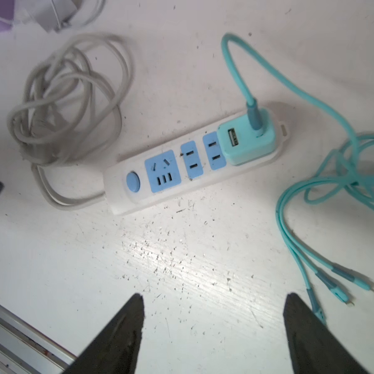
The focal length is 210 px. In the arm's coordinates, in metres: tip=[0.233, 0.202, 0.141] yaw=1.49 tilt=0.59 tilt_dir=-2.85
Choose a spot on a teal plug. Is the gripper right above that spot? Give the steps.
Teal plug: pixel (248, 143)
Spot straight below the gripper: (242, 244)
Error right in the image ≈ 0.012 m
Error up in the image ≈ 0.082 m
Image right, in the arm's axes = (cos(yaw), sin(yaw)) = (cos(1.49), sin(1.49)) = (0.081, 0.997)
Image up, in the arm's axes = (-sin(yaw), cos(yaw)) = (-0.997, 0.081)
Move = error right × image right + error up × image up = 0.012 × (0.081, 0.997) + 0.082 × (-0.997, 0.081) = (-0.081, 0.019) m
New position = tip + move = (0.233, 0.202) + (-0.081, 0.019) = (0.152, 0.221) m
Distance to move = √((-0.081)² + 0.019²) = 0.083 m
Lined up (within 0.02 m)? 0.083 ≥ 0.02, so no
